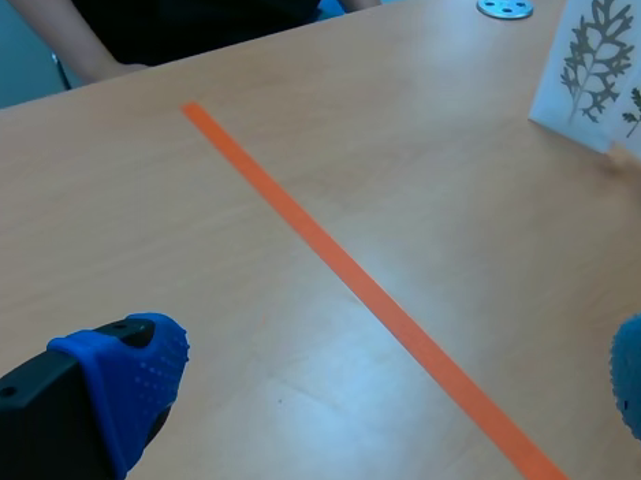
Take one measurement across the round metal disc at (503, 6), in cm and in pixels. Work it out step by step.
True size ≈ 7.7 cm
Edges: (477, 6), (532, 6)
Size in the image = 532 − 477 = 55 px
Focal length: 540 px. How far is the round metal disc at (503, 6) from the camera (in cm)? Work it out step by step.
Depth = focal length × true size / size in the image = 540 × 7.7 / 55 = 75.6 cm
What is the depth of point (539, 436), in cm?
33.3
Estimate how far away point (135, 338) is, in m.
0.097
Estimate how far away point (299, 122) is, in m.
0.538
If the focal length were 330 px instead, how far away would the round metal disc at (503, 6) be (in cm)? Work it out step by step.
Depth = focal length × true size / size in the image = 330 × 7.7 / 55 = 46.2 cm
